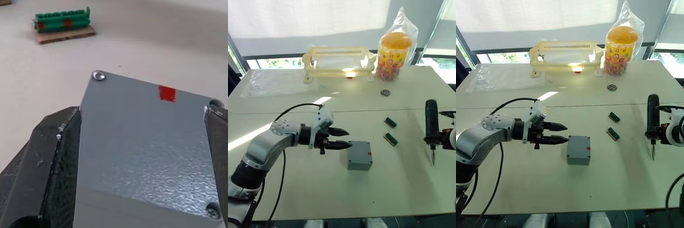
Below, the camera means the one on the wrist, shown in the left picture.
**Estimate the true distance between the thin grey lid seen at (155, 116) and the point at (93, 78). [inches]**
1.6 in

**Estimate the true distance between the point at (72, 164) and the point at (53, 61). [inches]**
7.6 in

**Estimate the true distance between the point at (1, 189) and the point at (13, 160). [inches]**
0.3 in

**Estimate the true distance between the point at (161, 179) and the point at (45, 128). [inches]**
3.3 in

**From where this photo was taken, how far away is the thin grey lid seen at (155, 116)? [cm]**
17.0 cm

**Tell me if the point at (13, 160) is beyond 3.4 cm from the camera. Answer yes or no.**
Yes

